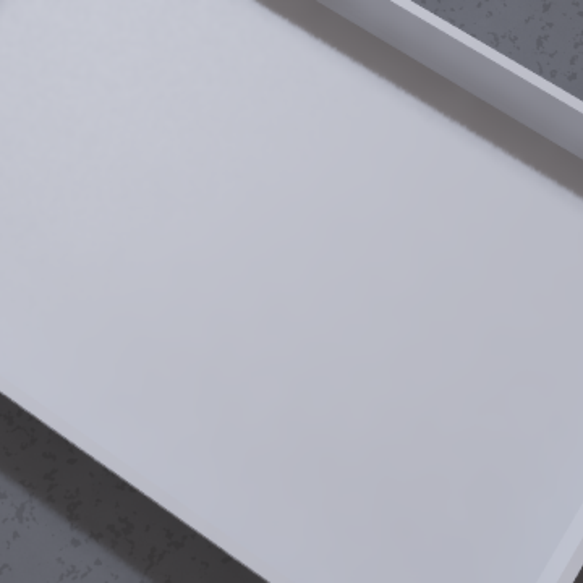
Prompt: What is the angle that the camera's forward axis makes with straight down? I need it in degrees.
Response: 17 degrees

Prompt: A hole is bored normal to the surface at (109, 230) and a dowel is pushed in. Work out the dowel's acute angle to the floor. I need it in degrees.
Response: 90 degrees

